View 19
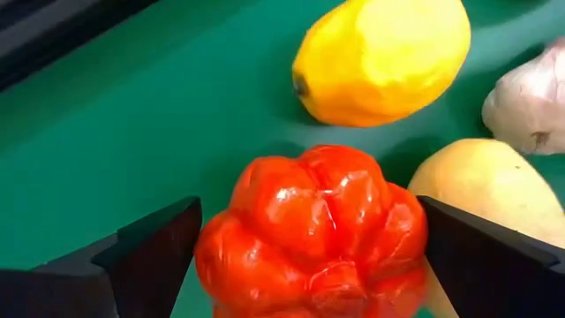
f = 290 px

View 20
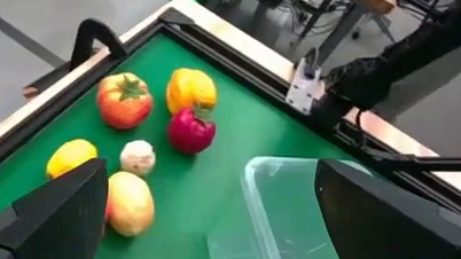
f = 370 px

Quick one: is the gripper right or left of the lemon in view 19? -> left
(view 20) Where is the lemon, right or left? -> left
